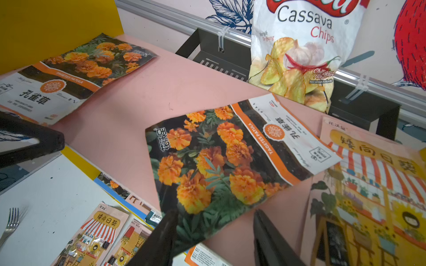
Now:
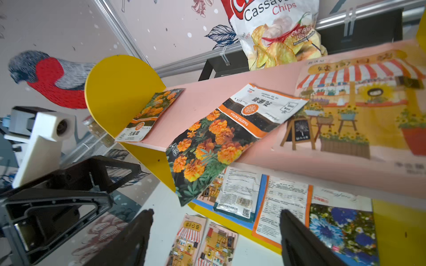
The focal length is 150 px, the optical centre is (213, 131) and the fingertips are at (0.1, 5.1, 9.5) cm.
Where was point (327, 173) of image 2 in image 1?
out of view
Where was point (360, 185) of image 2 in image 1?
out of view
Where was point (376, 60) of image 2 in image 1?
[400, 166]
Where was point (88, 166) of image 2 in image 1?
out of view
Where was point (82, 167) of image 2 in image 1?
out of view
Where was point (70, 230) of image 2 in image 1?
out of view
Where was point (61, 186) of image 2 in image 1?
out of view
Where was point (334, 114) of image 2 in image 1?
[371, 232]
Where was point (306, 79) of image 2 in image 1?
[330, 145]
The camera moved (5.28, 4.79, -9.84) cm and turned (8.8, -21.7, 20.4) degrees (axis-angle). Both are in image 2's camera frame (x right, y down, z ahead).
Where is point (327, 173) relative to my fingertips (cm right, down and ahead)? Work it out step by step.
Same point in image 1: out of view, so can't triangulate
Depth by eye ≈ 11.6 cm
Right of the camera ≈ 8.9 cm
Down from the camera ≈ 3.1 cm
From the fingertips = (right, down, depth) - fingertips = (8.9, 3.1, 11.6) - (0.1, 5.1, 9.5) = (8.8, -2.0, 2.1) cm
If I closed now, would that point be between the fingertips? no
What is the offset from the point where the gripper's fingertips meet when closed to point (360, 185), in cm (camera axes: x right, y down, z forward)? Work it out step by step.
Same point in image 1: out of view, so can't triangulate
Depth by eye ≈ 10.3 cm
Right of the camera ≈ 10.1 cm
Down from the camera ≈ 3.5 cm
From the fingertips = (right, down, depth) - fingertips = (10.1, 3.5, 10.3) - (0.1, 5.1, 9.5) = (10.0, -1.6, 0.8) cm
If I closed now, would that point be between the fingertips? no
